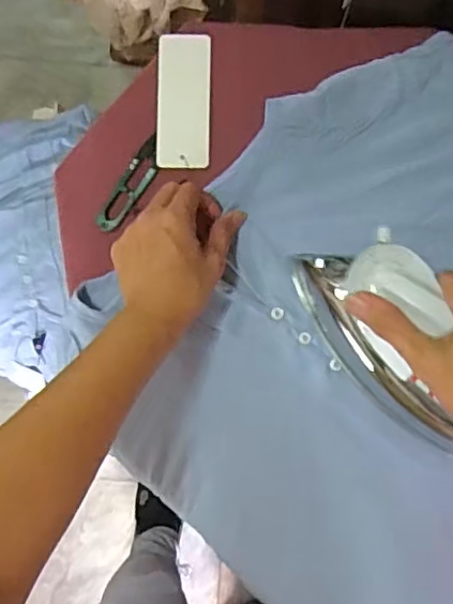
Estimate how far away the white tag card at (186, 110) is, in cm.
55.9
